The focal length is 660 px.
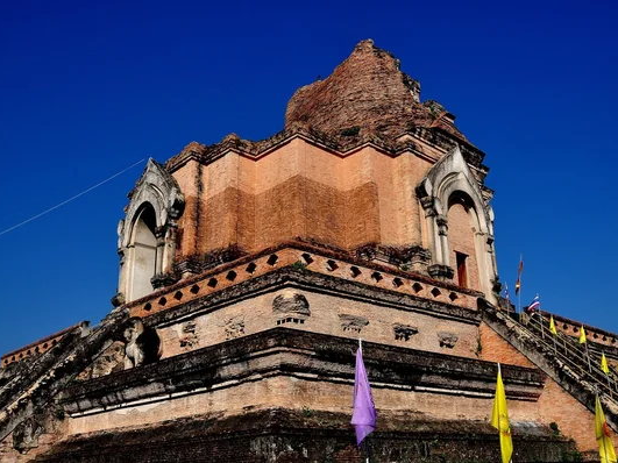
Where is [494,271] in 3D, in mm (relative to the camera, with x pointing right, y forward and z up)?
(5564, 19811, -1207)

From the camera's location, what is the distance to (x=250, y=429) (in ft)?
30.9

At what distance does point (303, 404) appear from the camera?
401 inches

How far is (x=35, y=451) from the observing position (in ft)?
42.7

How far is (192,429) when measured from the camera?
10.7m

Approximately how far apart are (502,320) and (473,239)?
14.7 feet

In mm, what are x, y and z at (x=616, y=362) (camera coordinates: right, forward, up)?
(10439, 22290, -4449)

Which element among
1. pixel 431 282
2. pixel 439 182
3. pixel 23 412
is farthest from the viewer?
pixel 439 182

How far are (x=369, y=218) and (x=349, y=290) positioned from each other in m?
4.45

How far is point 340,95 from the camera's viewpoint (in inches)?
897

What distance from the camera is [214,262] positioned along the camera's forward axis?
17.9m

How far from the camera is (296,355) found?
10.3 meters

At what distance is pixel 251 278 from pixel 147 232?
8831 mm

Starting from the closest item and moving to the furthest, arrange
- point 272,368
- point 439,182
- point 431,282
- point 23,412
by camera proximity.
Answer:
point 272,368 < point 23,412 < point 431,282 < point 439,182

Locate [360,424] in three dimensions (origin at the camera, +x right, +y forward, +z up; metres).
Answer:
(0.68, 8.81, -2.56)

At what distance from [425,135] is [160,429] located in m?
12.4

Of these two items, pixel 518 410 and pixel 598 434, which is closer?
pixel 598 434

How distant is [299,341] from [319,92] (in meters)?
15.9

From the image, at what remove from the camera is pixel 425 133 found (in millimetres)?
20202

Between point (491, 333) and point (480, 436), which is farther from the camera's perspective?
point (491, 333)

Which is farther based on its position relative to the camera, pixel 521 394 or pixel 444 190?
pixel 444 190

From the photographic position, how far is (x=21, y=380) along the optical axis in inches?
550

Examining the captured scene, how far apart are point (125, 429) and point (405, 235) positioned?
9071 mm
